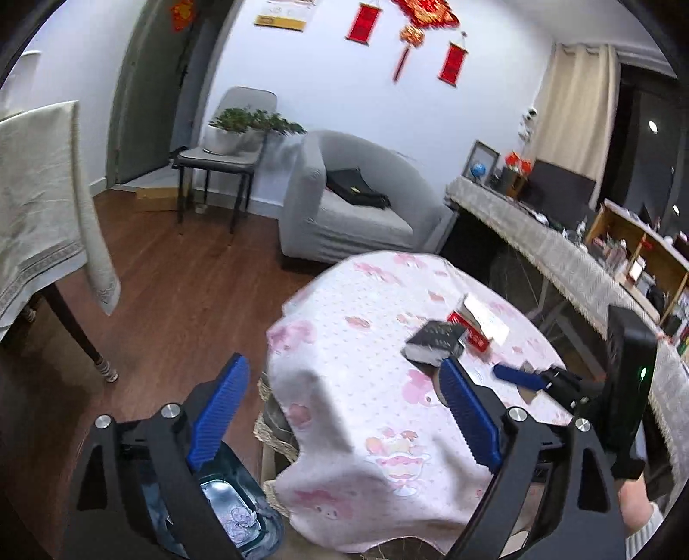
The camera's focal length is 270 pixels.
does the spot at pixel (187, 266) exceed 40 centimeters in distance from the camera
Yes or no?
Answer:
Yes.
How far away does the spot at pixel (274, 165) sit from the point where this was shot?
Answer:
Approx. 151.6 centimeters.
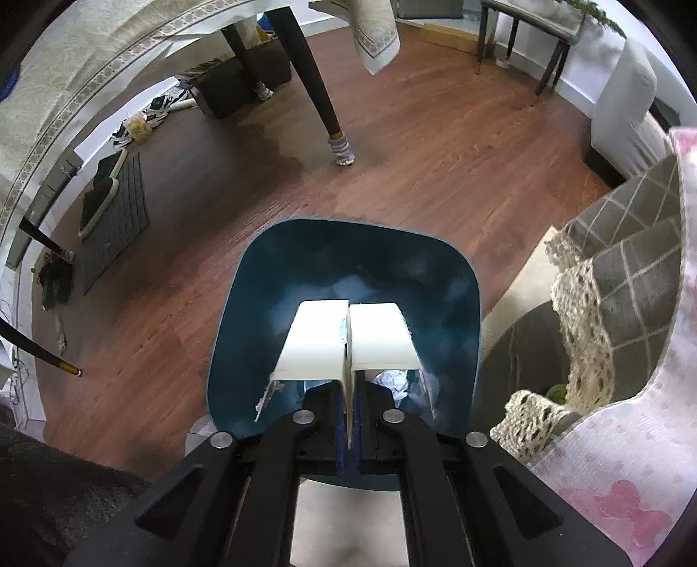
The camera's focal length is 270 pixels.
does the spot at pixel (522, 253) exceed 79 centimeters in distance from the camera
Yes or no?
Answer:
No.
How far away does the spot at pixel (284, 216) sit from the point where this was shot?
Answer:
Approx. 59.7 centimeters.
